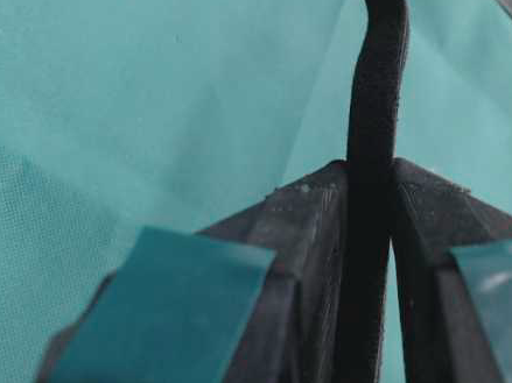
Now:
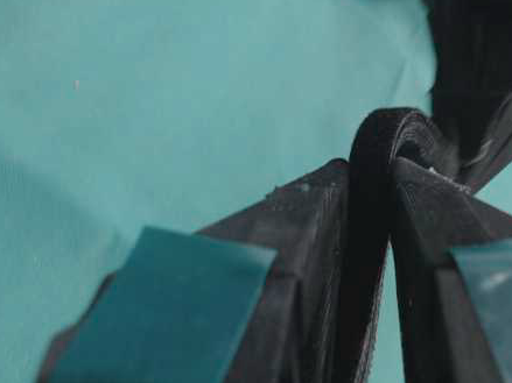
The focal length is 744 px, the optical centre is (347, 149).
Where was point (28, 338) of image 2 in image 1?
out of view
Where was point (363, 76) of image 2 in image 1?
out of view
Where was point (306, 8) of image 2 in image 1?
out of view
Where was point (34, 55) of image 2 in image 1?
out of view
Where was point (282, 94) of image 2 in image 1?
[216, 14]
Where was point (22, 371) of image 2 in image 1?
out of view
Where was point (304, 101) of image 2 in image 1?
[241, 21]
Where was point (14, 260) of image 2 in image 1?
out of view
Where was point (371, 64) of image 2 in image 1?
out of view
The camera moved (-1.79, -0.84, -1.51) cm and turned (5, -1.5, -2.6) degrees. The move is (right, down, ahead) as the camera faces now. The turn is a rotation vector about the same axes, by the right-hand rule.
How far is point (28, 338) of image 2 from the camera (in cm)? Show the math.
Match in image 1: out of view, so can't triangulate
Estimated depth: about 23.7 cm
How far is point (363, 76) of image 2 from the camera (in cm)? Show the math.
Match in image 1: out of view, so can't triangulate
Estimated depth: about 43.9 cm
